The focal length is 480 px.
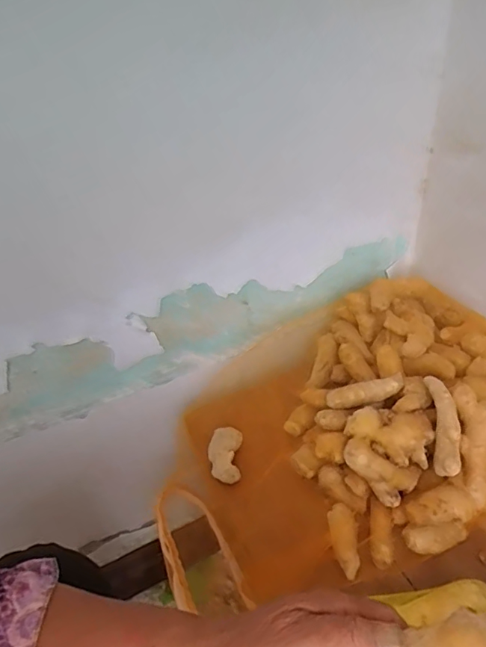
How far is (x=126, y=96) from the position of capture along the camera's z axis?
265mm

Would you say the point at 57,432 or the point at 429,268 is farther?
the point at 429,268

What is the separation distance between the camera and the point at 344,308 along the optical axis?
690mm

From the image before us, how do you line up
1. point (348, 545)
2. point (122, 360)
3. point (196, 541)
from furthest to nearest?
1. point (196, 541)
2. point (122, 360)
3. point (348, 545)

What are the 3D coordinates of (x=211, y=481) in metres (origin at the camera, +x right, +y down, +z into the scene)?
(-0.035, 0.180, 0.552)

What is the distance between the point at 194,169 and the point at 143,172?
56mm

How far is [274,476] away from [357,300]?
274 millimetres

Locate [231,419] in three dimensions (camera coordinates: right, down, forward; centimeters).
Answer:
(-1.5, 12.1, 61.1)

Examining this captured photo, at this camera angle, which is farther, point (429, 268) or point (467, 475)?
point (429, 268)

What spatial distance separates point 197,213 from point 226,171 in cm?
5.9

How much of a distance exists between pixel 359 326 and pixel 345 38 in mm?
356

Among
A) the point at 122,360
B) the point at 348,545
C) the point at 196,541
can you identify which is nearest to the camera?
the point at 348,545

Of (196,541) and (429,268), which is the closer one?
(429,268)

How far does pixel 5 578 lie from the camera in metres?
0.33

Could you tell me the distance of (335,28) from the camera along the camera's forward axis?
43.4cm

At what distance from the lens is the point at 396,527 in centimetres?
47.0

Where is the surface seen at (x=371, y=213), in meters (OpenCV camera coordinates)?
(0.175, -0.150, 0.660)

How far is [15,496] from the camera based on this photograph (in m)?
0.69

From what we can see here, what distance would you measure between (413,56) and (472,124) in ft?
0.44

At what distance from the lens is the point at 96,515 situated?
76.8 centimetres

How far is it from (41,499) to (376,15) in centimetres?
74.1

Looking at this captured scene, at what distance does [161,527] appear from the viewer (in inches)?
22.54

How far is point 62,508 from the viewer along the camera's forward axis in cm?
73.7
